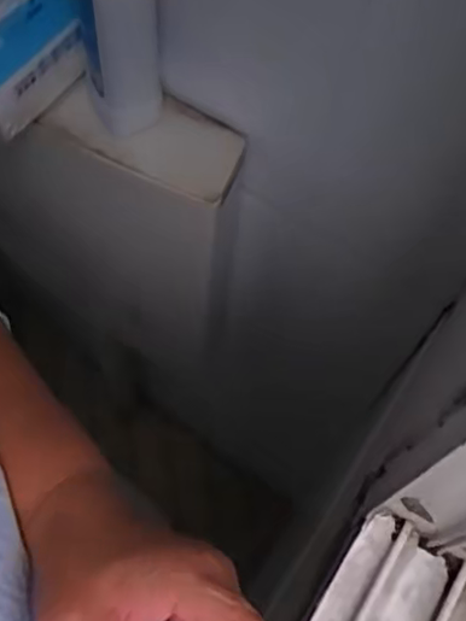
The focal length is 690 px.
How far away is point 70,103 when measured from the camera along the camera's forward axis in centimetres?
51.3

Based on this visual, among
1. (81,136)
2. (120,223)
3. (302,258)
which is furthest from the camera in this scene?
(120,223)

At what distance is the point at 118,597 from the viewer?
0.932 feet

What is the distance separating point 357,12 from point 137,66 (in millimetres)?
151

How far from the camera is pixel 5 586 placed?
30.7 centimetres

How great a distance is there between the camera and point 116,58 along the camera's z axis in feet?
1.471

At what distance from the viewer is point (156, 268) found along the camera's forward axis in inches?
31.19

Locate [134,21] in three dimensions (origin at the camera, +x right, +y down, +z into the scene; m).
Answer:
(-0.063, -0.185, 0.417)

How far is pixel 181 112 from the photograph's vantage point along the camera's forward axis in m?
0.523

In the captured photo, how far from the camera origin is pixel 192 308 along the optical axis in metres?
0.802

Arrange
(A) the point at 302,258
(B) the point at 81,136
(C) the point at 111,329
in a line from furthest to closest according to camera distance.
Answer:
(C) the point at 111,329
(A) the point at 302,258
(B) the point at 81,136

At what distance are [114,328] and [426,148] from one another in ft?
1.606

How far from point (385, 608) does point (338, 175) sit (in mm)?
309

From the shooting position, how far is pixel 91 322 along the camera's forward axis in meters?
0.862

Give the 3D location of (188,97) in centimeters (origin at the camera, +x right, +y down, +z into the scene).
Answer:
(-3.5, -16.9, 52.6)

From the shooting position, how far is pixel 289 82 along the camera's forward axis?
0.491 m

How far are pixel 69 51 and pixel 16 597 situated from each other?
14.45 inches

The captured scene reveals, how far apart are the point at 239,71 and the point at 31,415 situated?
0.948ft

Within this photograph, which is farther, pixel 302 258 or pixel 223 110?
pixel 302 258

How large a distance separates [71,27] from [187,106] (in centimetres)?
10.7

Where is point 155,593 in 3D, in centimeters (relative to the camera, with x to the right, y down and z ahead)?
(-3.1, 10.8, 28.3)

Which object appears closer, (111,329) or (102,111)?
(102,111)

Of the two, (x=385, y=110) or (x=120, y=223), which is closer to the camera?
(x=385, y=110)
